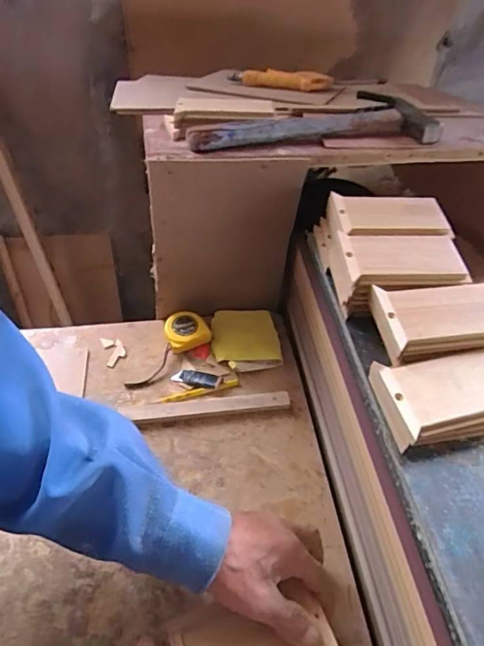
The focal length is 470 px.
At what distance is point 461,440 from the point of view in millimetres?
395

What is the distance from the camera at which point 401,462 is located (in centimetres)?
38.1

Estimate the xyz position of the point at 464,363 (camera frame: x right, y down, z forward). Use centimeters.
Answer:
(19.6, 3.6, 41.2)

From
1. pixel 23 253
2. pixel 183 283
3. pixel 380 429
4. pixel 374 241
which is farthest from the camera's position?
pixel 23 253

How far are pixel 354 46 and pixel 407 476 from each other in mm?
962

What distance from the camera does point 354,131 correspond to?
1.845 ft

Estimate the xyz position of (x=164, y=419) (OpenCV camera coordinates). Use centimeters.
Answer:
(-9.3, 11.6, 56.1)

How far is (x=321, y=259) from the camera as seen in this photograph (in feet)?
1.75

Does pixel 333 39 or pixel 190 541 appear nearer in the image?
pixel 190 541

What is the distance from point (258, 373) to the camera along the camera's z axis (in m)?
0.62

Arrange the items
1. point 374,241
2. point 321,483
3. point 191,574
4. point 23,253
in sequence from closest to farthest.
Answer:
point 191,574 < point 374,241 < point 321,483 < point 23,253

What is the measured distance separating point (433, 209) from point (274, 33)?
0.75 meters

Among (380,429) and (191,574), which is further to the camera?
(380,429)

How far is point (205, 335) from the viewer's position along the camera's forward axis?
2.080ft

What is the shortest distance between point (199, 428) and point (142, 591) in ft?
0.59

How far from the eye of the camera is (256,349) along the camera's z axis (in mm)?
638

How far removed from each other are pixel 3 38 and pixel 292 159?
79.6 cm

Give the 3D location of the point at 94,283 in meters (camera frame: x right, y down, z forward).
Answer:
(-0.443, -0.117, 1.399)

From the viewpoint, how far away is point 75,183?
3.947 ft

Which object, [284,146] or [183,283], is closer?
[284,146]

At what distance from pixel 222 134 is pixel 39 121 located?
30.07 inches

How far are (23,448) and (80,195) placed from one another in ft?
3.37

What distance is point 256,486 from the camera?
52.0 cm
